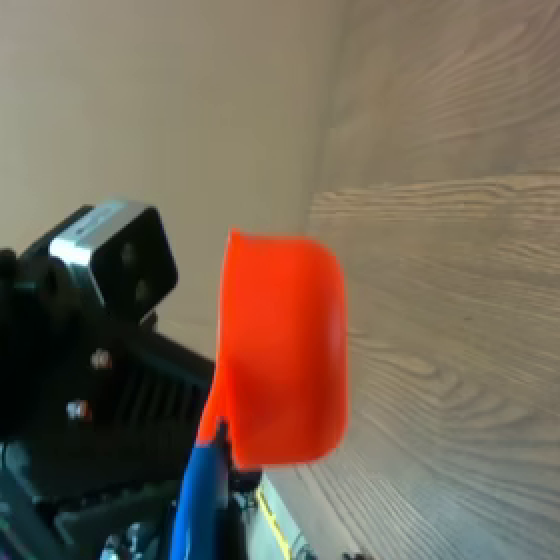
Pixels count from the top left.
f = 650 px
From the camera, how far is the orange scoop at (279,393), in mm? Somewhere near 149 mm.
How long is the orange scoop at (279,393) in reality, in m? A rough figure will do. close to 0.06 m
